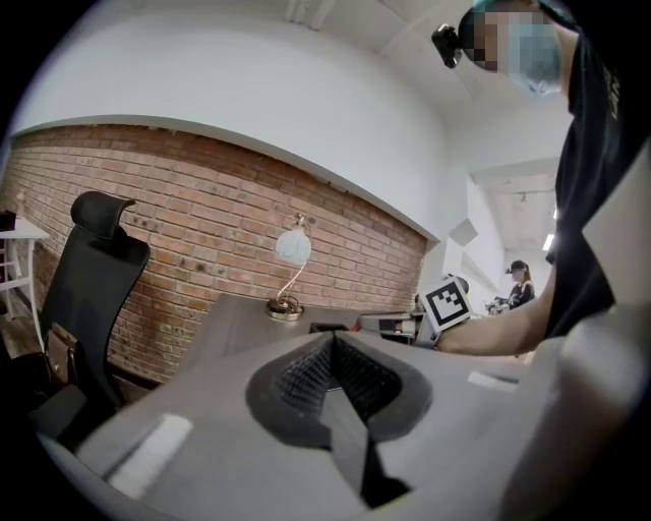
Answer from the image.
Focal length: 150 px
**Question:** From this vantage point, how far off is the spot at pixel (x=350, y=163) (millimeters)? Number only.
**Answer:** 688

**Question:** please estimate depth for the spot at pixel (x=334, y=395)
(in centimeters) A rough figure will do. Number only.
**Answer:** 25

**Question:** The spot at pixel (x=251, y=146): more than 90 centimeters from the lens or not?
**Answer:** No.

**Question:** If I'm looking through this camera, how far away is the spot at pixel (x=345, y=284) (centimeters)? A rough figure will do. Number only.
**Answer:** 89

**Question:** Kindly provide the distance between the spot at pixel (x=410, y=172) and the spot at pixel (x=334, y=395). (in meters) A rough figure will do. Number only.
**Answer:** 1.20

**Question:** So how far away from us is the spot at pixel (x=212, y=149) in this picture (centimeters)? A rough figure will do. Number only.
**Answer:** 53

